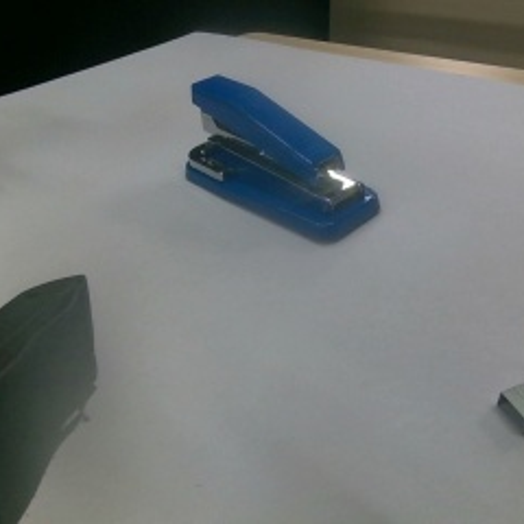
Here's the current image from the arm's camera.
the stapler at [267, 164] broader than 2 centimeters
yes

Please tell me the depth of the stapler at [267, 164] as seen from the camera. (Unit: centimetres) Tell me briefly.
That's 27.9 centimeters.

